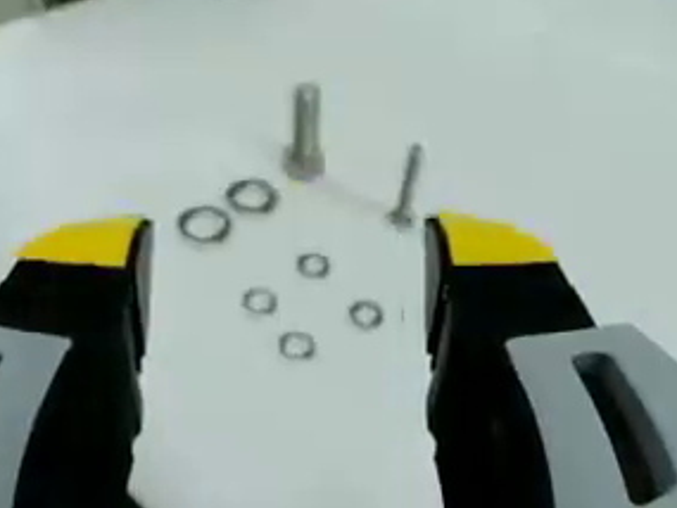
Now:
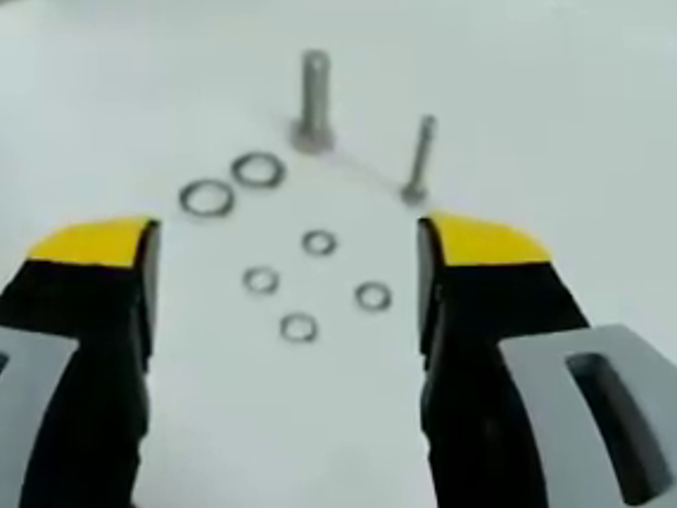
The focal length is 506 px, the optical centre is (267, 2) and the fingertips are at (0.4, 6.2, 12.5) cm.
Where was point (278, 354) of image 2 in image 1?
[276, 370]
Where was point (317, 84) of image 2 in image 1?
[308, 114]
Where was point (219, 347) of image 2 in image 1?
[219, 366]
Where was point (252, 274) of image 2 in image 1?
[251, 295]
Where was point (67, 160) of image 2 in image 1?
[63, 185]
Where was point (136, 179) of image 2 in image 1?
[133, 201]
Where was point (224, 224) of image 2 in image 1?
[221, 249]
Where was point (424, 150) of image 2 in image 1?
[411, 177]
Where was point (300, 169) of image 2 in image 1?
[292, 195]
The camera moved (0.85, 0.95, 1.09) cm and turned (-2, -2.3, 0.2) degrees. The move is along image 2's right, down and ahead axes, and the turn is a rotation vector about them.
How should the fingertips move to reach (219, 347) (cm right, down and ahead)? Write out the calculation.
Match in image 1: (219, 366)
Lens distortion: large, but it has little effect on this depth
Corrected for the turn = (219, 366) rotated by (2, 2.3, -0.2) degrees = (242, 339)
Parallax in x = 242 - 219 = 23 px
Pixels from centre = 242 - 267 = -25 px
Depth = (focal length * move right - pixels from centre * move ahead) / parallax = (506 * 0.85 - (-25) * 1.09) / 23 = (430.1 - (-27.25)) / 23 = 457.35 / 23 = 19.9 cm
Right of the camera ~ -2.3 cm
Down from the camera ~ 16.5 cm
Offset = (right, down, depth) - fingertips = (-2.3, 16.5, 19.9) - (0.4, 6.2, 12.5) = (-2.7, 10.3, 7.4) cm
Is that point where the fingertips would close? no
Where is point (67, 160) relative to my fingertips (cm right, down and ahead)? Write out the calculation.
Match in image 1: (63, 185)
Lens distortion: too large to triangulate
Depth ~ 31.4 cm
Right of the camera ~ -13.7 cm
Down from the camera ~ 10.8 cm
Offset = (right, down, depth) - fingertips = (-13.7, 10.8, 31.4) - (0.4, 6.2, 12.5) = (-14.1, 4.6, 18.9) cm
Is that point where the fingertips would close? no
